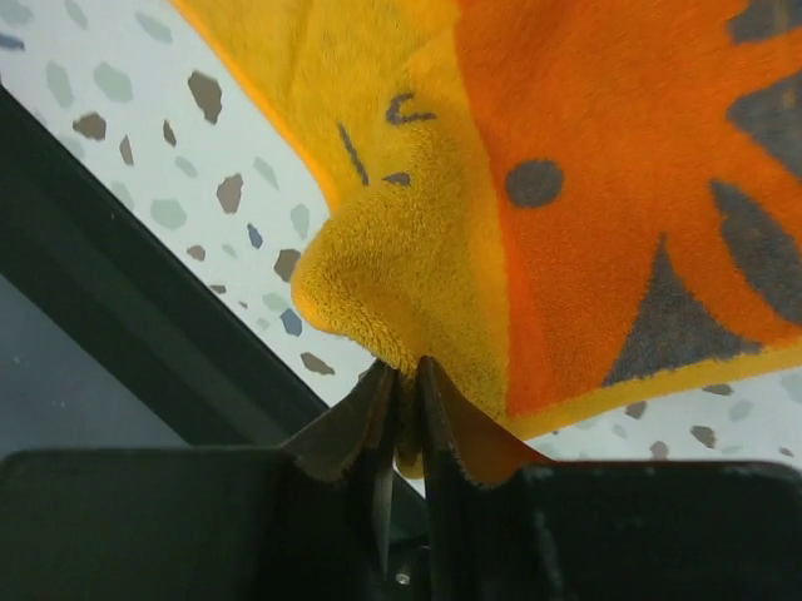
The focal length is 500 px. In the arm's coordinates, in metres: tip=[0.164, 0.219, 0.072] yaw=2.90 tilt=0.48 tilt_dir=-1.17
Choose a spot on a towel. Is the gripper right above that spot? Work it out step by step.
Towel: pixel (558, 180)
Going straight down, the gripper lands at: (453, 283)
Gap right in the image ≈ 0.035 m
Gap up in the image ≈ 0.046 m
Image right, in the arm's axes = (cos(yaw), sin(yaw)) = (cos(2.90), sin(2.90)) = (-0.971, 0.239)
Image up, in the arm's axes = (-sin(yaw), cos(yaw)) = (-0.239, -0.971)
Move = gap right · image right + gap up · image up = 0.035 · (-0.971, 0.239) + 0.046 · (-0.239, -0.971) = (-0.045, -0.036) m
Target = tip + move = (0.164, 0.219) + (-0.045, -0.036) = (0.119, 0.183) m
Distance to move = √((-0.045)² + (-0.036)²) = 0.058 m
Lined up (within 0.02 m)? 0.058 ≥ 0.02, so no
